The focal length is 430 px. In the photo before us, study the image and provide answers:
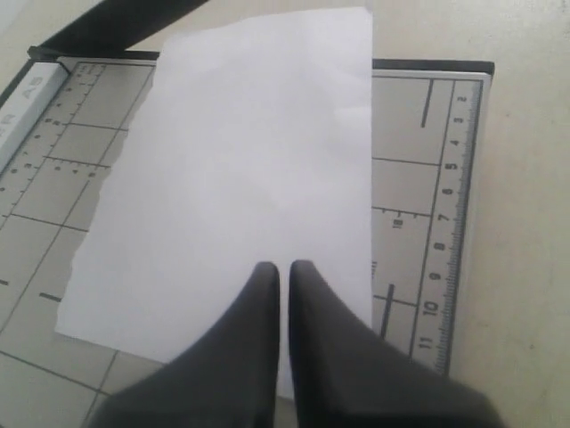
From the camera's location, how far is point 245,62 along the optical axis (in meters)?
0.201

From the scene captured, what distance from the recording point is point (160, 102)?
0.202 metres

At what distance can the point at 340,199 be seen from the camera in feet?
0.498

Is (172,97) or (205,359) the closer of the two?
(205,359)

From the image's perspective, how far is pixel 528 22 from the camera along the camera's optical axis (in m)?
0.221

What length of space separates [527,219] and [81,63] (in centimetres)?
22.7

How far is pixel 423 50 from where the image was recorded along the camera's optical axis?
22.8 cm

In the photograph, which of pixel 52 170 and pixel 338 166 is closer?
pixel 338 166

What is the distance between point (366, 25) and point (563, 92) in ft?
0.308

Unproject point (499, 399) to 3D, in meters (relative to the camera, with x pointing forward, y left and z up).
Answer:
(0.142, -0.072, -0.067)

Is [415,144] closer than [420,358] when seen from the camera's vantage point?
No

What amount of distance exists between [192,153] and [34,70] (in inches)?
4.38

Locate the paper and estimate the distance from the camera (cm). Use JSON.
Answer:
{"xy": [241, 178], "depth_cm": 16.8}

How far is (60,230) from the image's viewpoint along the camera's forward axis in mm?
178

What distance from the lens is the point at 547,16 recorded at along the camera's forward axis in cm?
22.0

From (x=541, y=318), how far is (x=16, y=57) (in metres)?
0.364

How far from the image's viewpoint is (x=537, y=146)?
0.185m

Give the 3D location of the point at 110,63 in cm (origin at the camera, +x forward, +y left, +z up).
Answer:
(22.6, 8.8, 6.8)
